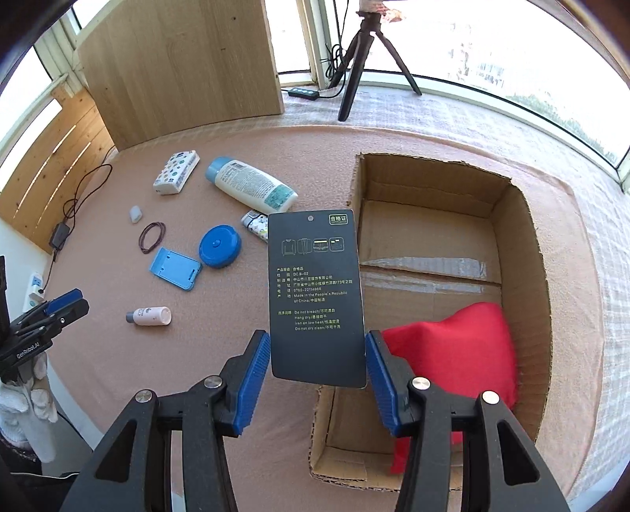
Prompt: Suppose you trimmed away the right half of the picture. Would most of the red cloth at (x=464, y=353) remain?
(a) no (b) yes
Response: a

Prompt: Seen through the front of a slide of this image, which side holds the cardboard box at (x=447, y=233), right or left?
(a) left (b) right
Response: b

